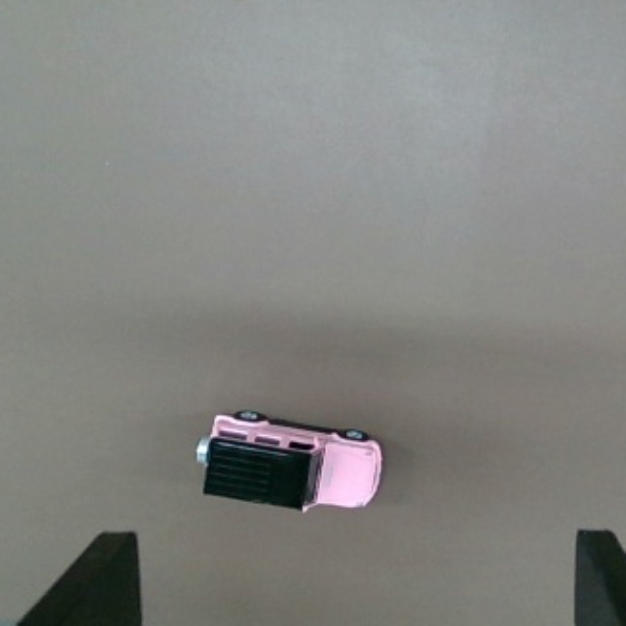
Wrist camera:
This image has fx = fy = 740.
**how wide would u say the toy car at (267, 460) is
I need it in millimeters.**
About 59 mm, judging by the image.

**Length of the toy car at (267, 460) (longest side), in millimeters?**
133 mm.

